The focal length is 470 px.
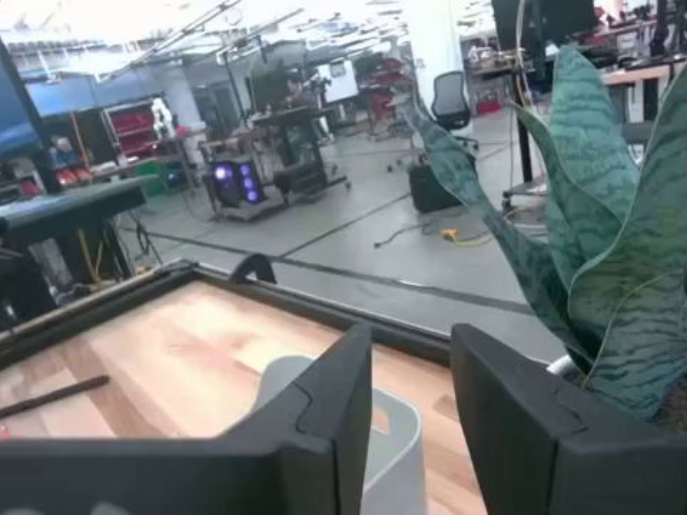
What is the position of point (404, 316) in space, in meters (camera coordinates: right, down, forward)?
(0.309, 0.299, 2.338)

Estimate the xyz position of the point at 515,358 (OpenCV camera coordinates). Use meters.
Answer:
(0.032, 0.018, 0.083)

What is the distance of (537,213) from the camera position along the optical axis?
316.2 cm

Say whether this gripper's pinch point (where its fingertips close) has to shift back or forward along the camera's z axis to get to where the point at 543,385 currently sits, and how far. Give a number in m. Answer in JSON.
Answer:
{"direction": "back", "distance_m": 0.037}

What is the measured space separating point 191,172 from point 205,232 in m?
0.872

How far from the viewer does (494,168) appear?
4.449 m

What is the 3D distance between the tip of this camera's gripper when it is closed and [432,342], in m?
0.322

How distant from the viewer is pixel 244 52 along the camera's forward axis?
519.6cm

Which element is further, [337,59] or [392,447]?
[337,59]

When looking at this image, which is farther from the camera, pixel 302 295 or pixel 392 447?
pixel 302 295

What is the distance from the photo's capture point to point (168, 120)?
5136mm

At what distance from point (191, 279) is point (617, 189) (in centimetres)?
70.6

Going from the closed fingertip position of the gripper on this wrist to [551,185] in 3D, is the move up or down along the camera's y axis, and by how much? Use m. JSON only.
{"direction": "up", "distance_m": 0.052}

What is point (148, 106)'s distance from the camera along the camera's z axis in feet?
16.588

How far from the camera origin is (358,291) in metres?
2.754

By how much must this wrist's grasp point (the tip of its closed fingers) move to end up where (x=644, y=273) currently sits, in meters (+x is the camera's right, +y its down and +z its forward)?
(0.095, -0.013, 0.057)

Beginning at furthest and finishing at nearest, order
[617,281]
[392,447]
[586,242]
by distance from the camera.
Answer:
[392,447]
[586,242]
[617,281]

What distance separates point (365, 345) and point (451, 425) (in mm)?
274

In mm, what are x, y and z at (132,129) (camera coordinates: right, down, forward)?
(-2247, -1367, 5067)

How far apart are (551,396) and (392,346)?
1.277 ft

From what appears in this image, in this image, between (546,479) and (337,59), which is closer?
(546,479)

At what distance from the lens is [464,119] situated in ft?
19.268

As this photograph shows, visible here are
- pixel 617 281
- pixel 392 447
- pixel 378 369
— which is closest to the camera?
pixel 617 281

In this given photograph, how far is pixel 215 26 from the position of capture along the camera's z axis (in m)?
5.092

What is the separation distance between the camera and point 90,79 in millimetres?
4856

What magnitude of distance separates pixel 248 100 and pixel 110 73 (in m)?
1.391

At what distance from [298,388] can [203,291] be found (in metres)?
0.697
